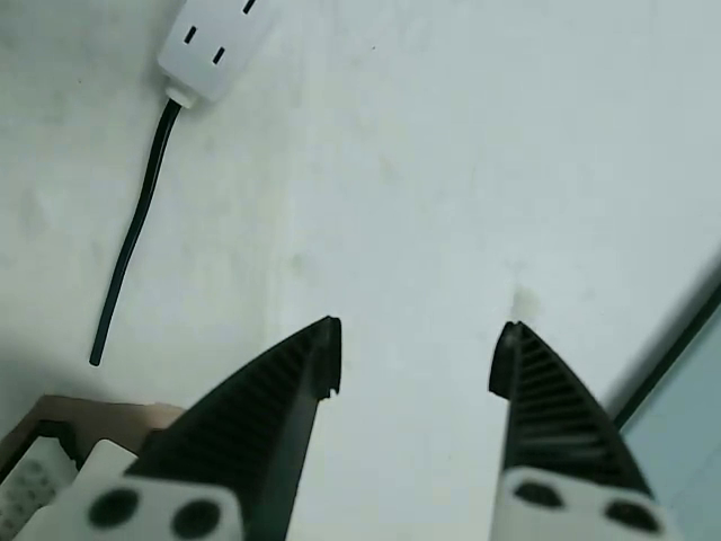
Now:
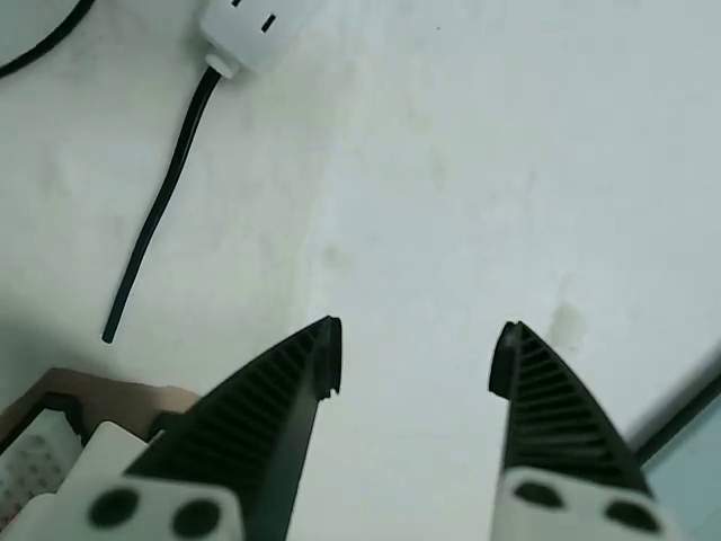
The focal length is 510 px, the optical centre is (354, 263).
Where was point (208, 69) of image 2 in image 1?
[169, 101]
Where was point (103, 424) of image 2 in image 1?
[99, 443]
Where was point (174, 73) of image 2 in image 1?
[137, 108]
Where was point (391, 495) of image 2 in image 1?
[380, 490]
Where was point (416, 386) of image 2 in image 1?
[392, 380]
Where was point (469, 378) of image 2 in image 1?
[441, 368]
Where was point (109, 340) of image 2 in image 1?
[96, 363]
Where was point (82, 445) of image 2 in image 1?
[78, 469]
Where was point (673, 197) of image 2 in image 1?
[606, 182]
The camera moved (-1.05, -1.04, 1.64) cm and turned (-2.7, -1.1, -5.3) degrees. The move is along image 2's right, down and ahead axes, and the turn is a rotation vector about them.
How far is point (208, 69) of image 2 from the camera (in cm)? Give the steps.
Same point in image 1: (169, 101)
Lens distortion: small
With the camera's turn undone = (169, 101) rotated by (2.7, 1.1, 5.3) degrees = (194, 59)
Parallax in x = 194 - 208 = -14 px
Pixels from centre = 194 - 354 = -160 px
Depth = (focal length × move right - pixels from centre × move ahead) / parallax = (510 × (-1.05) - (-160) × 1.64) / (-14) = (-535.5 - (-262.4)) / (-14) = -273.1 / (-14) = 19.5 cm
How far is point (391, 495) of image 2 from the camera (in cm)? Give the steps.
Same point in image 1: (380, 490)
Lens distortion: small
With the camera's turn undone = (380, 490) rotated by (2.7, 1.1, 5.3) degrees = (370, 464)
Parallax in y = 464 - 495 = -31 px
Pixels from centre = 464 - 263 = 201 px
Depth = (focal length × move down - pixels from centre × move ahead) / parallax = (510 × (-1.04) - 201 × 1.64) / (-31) = (-530.4 - 329.64) / (-31) = -860.04 / (-31) = 27.7 cm
